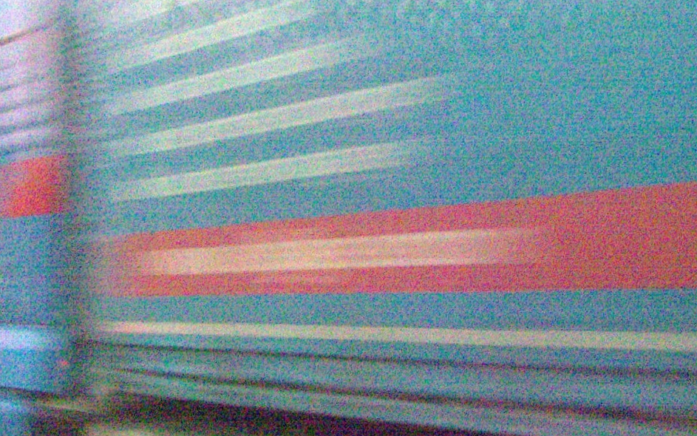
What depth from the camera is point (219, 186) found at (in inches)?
129

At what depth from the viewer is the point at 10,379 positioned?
4394 millimetres

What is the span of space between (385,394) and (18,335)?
265 centimetres

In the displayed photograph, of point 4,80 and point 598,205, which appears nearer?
point 598,205

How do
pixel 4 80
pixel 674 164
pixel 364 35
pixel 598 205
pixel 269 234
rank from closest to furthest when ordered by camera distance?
pixel 674 164 → pixel 598 205 → pixel 364 35 → pixel 269 234 → pixel 4 80

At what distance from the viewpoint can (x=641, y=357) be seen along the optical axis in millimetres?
1998

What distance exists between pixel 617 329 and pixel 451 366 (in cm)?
65

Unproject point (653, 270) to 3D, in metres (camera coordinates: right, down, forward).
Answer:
(0.88, 0.14, 2.00)

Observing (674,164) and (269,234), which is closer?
(674,164)

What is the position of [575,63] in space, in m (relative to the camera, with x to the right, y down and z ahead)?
(0.71, -0.46, 2.22)

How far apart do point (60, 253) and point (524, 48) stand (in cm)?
282

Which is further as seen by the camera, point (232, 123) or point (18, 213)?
point (18, 213)

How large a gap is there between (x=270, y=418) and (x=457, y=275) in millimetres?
1465

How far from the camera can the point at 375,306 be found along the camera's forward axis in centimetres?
267

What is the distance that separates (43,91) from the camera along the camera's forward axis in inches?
171

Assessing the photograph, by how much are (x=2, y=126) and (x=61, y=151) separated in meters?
1.22

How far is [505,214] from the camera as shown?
236 cm

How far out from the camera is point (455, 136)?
8.24ft

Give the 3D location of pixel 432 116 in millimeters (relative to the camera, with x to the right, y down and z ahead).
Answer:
(298, -342, 2574)

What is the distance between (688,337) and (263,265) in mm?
1760

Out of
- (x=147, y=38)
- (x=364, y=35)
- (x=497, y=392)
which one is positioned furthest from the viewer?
(x=147, y=38)

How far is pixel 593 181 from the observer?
84.5 inches

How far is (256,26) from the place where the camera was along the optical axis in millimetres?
3183
